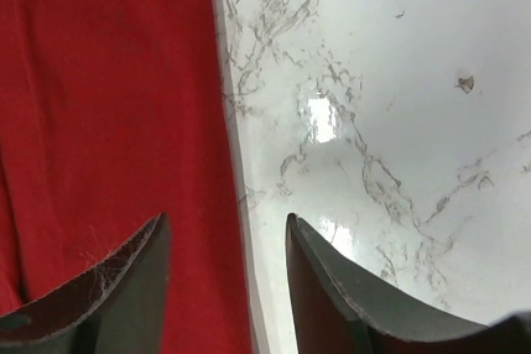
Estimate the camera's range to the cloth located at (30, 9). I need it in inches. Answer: approximately 8.3 inches
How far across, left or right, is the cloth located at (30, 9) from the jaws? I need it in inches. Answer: left: 3.4 inches
